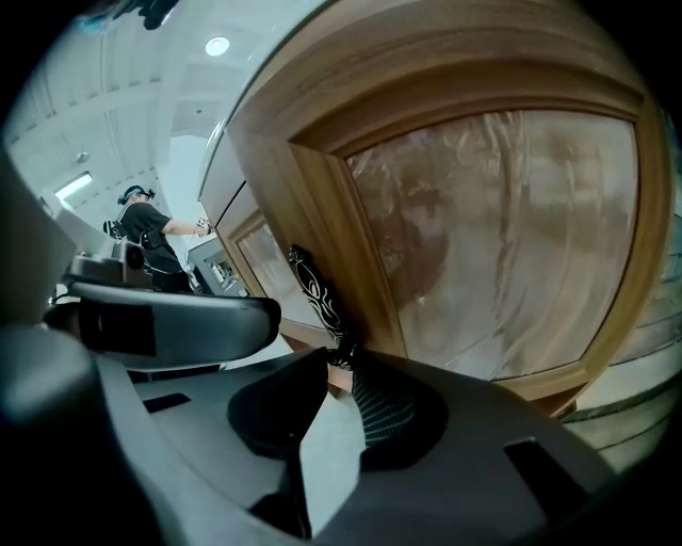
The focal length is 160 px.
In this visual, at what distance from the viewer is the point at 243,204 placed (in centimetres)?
17.8

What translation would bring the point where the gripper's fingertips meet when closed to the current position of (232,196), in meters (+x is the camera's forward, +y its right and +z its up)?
(0.076, -0.138, 0.155)

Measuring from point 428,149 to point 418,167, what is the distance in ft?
0.038

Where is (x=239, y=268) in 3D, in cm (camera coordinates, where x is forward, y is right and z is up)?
(30.8, -21.3, 0.8)

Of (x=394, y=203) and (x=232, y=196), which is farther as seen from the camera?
(x=232, y=196)

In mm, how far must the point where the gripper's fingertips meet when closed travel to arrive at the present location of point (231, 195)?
225

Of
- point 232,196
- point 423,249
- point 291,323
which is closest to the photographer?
point 423,249

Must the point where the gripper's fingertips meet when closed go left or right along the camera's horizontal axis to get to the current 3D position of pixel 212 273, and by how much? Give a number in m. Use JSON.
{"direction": "left", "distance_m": 0.717}

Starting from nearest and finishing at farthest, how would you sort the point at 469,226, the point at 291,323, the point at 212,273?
the point at 469,226 → the point at 291,323 → the point at 212,273

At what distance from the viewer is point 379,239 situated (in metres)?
0.118

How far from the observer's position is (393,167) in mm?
81

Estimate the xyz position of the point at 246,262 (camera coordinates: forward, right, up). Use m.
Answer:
(0.280, -0.177, 0.017)

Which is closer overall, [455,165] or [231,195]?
[455,165]

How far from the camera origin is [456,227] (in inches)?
3.17

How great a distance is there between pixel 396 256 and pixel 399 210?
0.129 ft

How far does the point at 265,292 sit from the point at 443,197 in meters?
0.322

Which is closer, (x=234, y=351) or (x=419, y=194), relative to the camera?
(x=234, y=351)

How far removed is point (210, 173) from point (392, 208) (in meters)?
0.275

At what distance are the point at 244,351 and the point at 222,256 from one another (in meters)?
1.084

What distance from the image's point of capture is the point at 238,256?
0.937 feet

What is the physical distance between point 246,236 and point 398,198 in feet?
0.744

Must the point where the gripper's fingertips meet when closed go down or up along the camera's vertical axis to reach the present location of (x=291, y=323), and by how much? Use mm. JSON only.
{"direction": "down", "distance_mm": 54}

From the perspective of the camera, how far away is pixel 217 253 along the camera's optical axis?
2.608 ft

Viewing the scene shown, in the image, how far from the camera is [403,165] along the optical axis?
0.256ft

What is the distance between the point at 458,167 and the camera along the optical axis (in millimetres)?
63

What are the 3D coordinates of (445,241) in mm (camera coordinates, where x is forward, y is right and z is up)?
(88, 65, 19)

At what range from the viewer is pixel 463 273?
92mm
